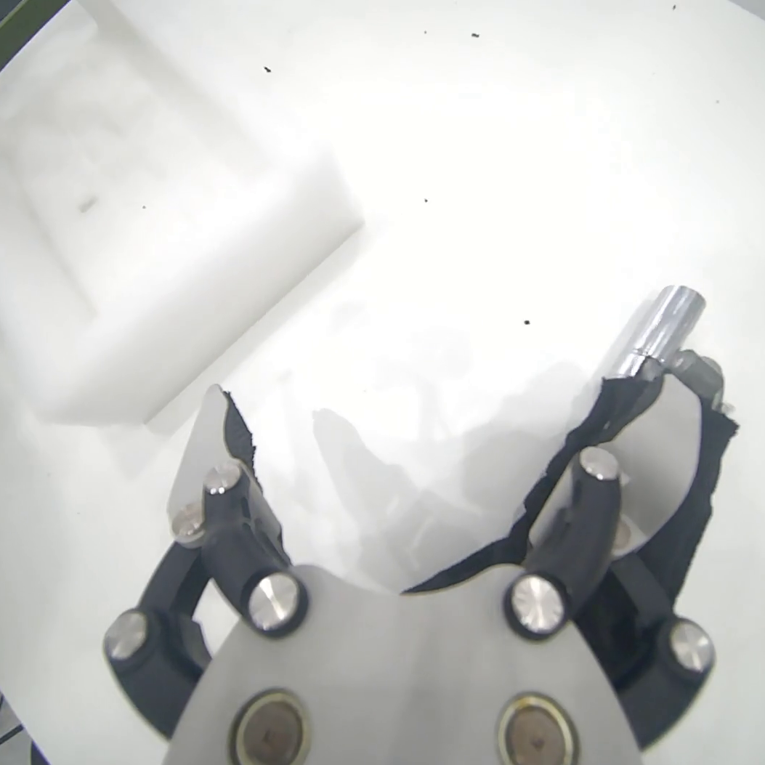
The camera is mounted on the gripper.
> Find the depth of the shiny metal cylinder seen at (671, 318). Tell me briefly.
The z-distance from the camera to the shiny metal cylinder seen at (671, 318) is 13.9 cm.
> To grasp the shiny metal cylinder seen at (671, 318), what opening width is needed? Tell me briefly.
The width of the shiny metal cylinder seen at (671, 318) is 1.9 cm.
